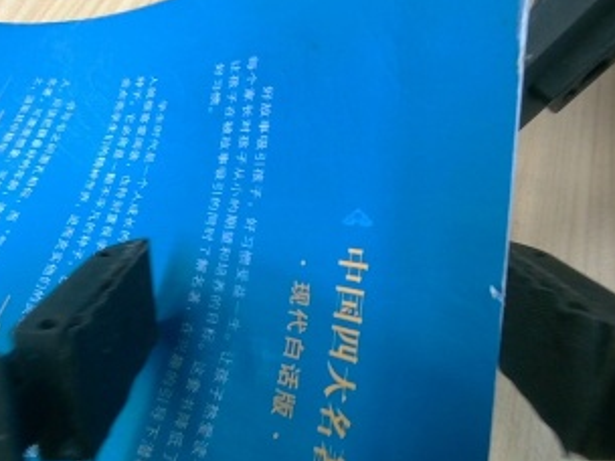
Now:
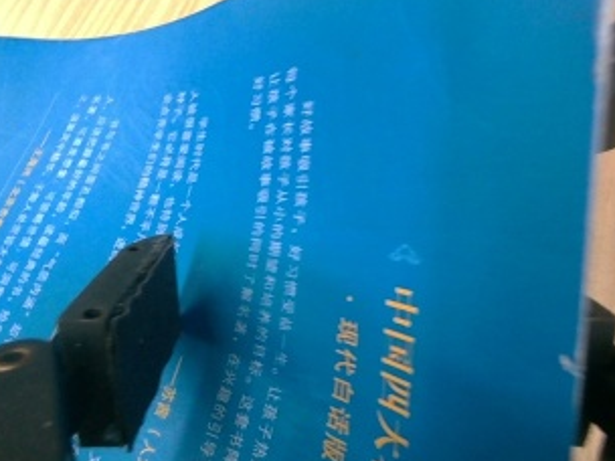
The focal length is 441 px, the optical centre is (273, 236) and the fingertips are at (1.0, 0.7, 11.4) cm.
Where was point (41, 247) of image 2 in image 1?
out of view
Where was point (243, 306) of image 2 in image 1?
[198, 276]
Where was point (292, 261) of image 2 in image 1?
[247, 233]
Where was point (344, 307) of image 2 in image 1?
[297, 270]
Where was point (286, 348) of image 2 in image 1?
[239, 314]
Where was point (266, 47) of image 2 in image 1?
[228, 35]
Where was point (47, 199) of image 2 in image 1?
out of view
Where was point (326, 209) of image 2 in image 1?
[283, 181]
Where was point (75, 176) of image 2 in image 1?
[29, 156]
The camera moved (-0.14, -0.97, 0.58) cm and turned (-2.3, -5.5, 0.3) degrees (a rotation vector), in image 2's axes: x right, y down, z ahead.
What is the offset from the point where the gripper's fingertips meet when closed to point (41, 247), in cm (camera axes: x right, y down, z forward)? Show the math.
In image 1: out of view, so can't triangulate
Estimated depth ≈ 12.9 cm
Right of the camera = (x - centre x) * depth / focal length = (41 - 273) * 12.9 / 441 = -6.8 cm
Down from the camera = (y - centre y) * depth / focal length = (247 - 236) * 12.9 / 441 = 0.3 cm
Offset = (right, down, depth) - fingertips = (-6.8, 0.3, 12.9) - (1.0, 0.7, 11.4) = (-7.8, -0.4, 1.5) cm
If I closed now, would that point be between the fingertips? no
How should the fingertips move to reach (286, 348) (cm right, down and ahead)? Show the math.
In image 1: (239, 314)
Lens distortion: small
Corrected for the turn = (239, 314) rotated by (2.3, 5.5, -0.3) degrees = (282, 296)
Parallax in y = 296 - 348 = -52 px
Pixels from centre = 296 - 236 = 60 px
Depth = (focal length * move down - pixels from centre * move ahead) / parallax = (441 * (-0.97) - 60 * 0.58) / (-52) = (-427.77 - 34.8) / (-52) = -462.57 / (-52) = 8.9 cm
Right of the camera = (x - centre x) * depth / focal length = (286 - 273) * 8.9 / 441 = 0.3 cm
Down from the camera = (y - centre y) * depth / focal length = (348 - 236) * 8.9 / 441 = 2.3 cm
Offset = (right, down, depth) - fingertips = (0.3, 2.3, 8.9) - (1.0, 0.7, 11.4) = (-0.7, 1.6, -2.5) cm
If I closed now, would that point be between the fingertips? maybe
